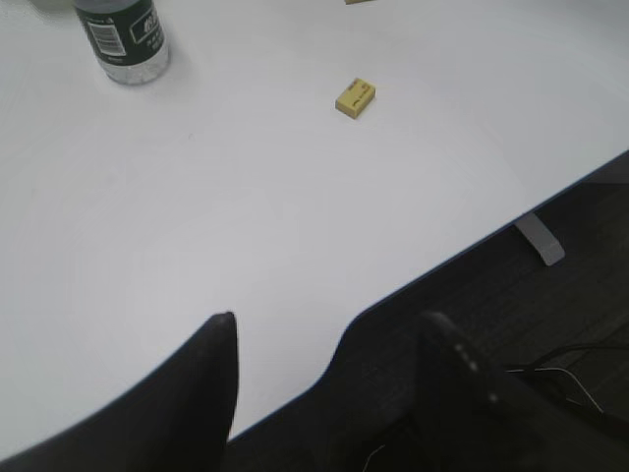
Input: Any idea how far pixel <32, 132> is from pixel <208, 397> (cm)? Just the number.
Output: 37.1
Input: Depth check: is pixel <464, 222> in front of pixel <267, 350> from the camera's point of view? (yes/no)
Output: no
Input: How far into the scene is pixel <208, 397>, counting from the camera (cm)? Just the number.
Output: 9.4
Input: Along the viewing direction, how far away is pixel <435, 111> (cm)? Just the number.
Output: 41.2
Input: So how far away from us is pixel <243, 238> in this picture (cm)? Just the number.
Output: 35.1
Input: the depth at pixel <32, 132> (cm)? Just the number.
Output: 38.7
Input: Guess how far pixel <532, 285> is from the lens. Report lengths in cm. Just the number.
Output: 104.0
